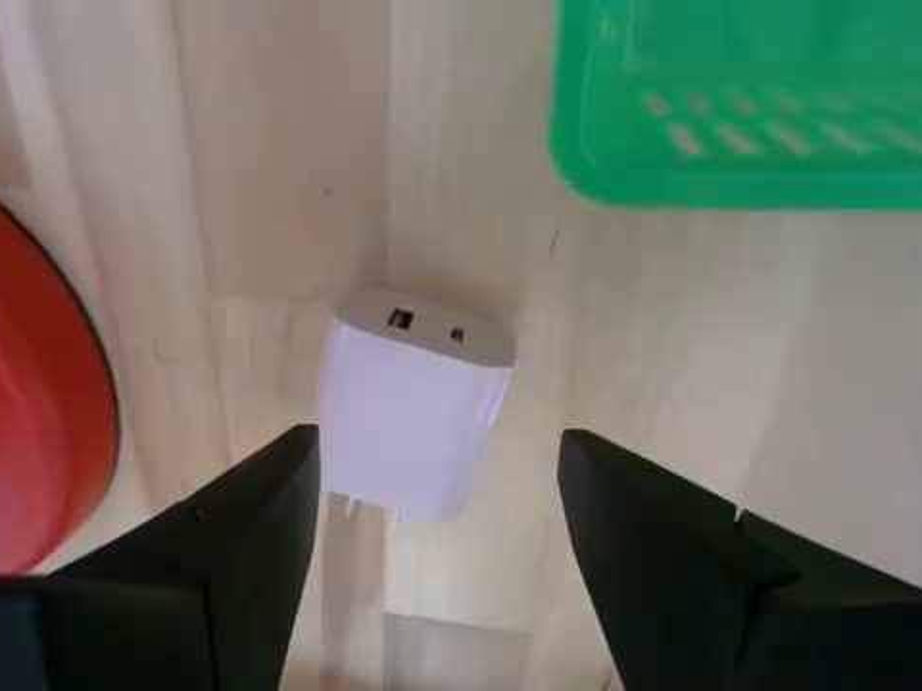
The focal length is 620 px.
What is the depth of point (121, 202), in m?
0.149
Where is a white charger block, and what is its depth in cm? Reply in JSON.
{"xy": [415, 365], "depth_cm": 11.9}
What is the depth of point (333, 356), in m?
0.122
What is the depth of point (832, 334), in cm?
13.0
